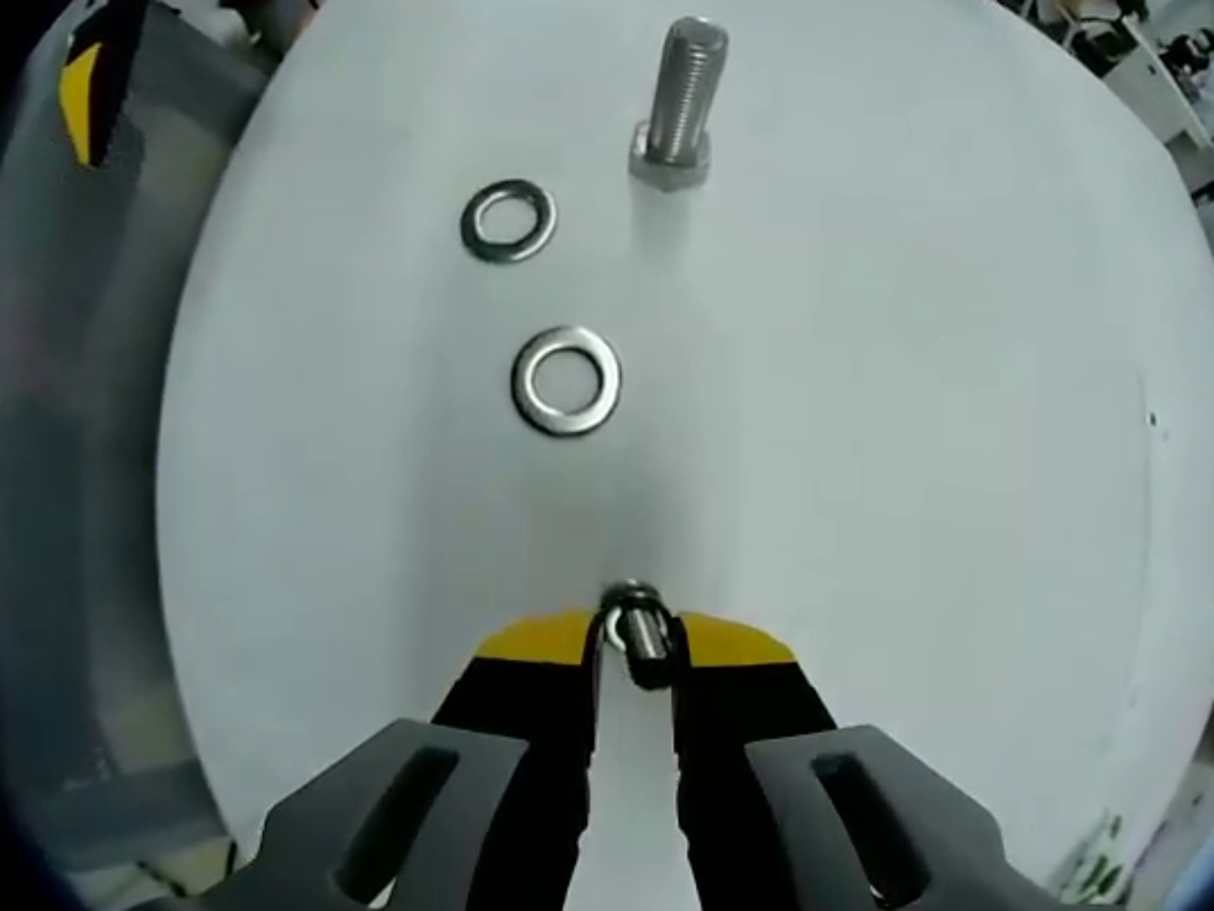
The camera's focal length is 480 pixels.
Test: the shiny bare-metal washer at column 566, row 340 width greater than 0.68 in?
yes
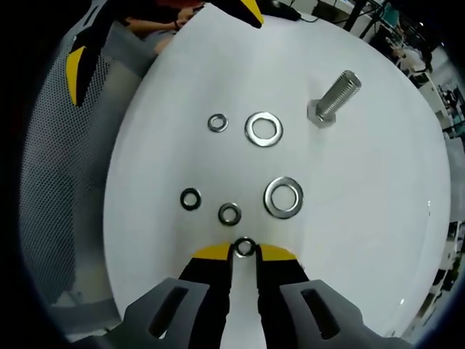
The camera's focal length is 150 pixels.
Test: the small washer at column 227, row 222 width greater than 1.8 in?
no
